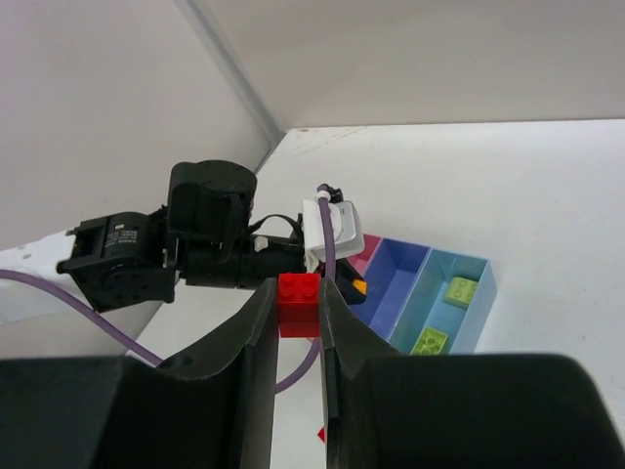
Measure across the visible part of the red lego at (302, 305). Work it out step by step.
Actual size ≈ 1.2 cm
Endpoints: (277, 305), (317, 305)
Size in the image = 317 - 277 = 40 px
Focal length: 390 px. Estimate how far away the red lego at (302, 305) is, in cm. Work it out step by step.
Distance from the camera = focal length · actual size / size in the image = 390 · 1.2 / 40 = 11.7 cm
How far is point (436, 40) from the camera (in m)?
0.603
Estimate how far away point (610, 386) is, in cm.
37.9
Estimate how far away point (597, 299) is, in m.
0.430
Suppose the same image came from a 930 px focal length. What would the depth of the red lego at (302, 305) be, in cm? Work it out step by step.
Distance from the camera = focal length · actual size / size in the image = 930 · 1.2 / 40 = 27.9 cm
